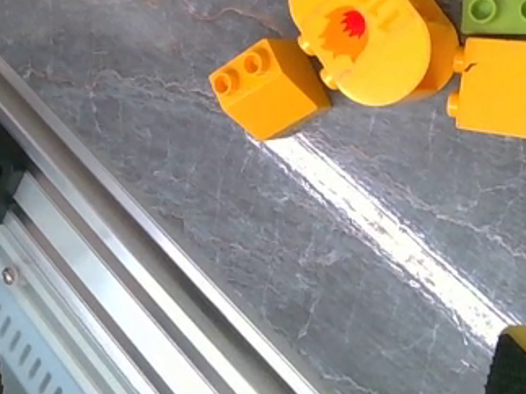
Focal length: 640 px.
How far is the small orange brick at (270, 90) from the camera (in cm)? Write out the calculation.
Physical span ≈ 3.8 cm
Edges: (246, 50), (294, 128)
Span in the image = √((294 - 246)² + (128 - 50)²) = 92 px
Depth = focal length × physical span / span in the image = 640 × 3.8 / 92 = 26.4 cm
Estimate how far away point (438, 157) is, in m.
0.238
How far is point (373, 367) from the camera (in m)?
0.257
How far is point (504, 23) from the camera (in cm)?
21.4
